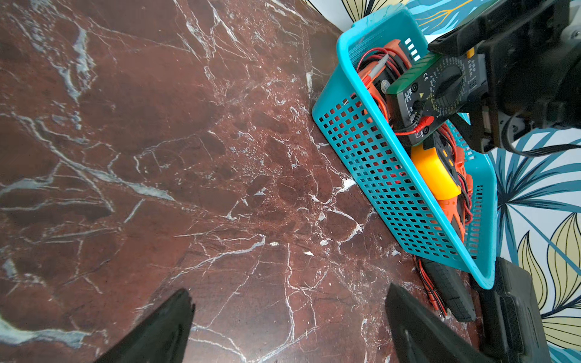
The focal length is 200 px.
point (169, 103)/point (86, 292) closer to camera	point (86, 292)
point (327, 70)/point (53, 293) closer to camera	point (53, 293)
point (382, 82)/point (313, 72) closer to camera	point (382, 82)
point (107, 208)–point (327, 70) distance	0.354 m
